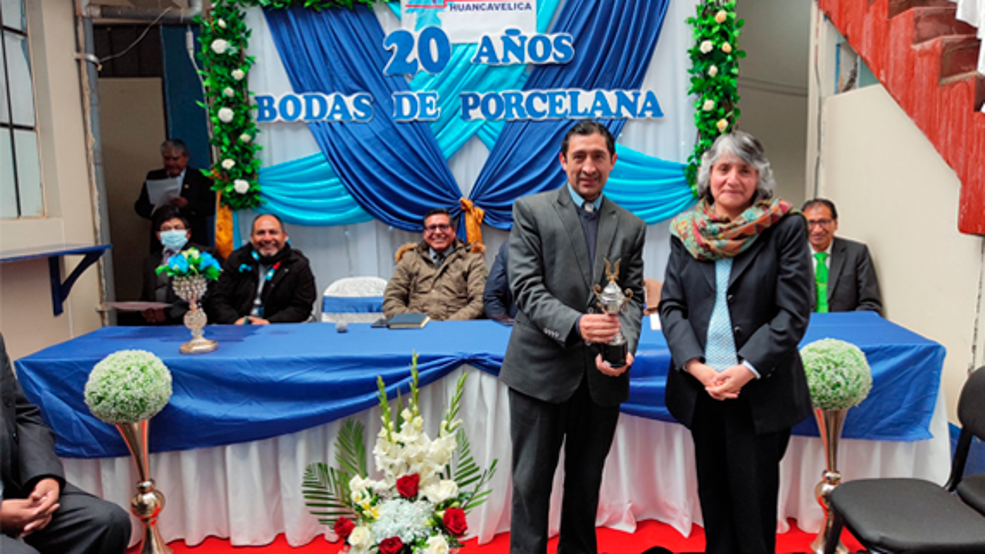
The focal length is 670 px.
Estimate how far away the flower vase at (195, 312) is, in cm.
265.8
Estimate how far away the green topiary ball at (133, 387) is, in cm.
232.4
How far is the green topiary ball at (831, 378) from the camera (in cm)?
224.2
